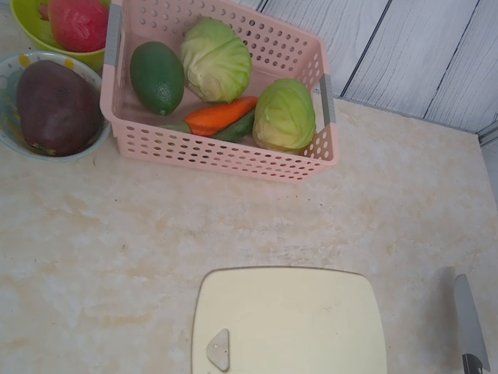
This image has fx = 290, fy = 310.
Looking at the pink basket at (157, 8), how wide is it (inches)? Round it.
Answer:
12 inches or so.
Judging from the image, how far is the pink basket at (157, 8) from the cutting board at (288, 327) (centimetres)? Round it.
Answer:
roughly 44 centimetres
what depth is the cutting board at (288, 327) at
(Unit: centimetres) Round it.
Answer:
Approximately 39 centimetres.
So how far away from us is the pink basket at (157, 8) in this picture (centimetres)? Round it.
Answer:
About 39 centimetres.
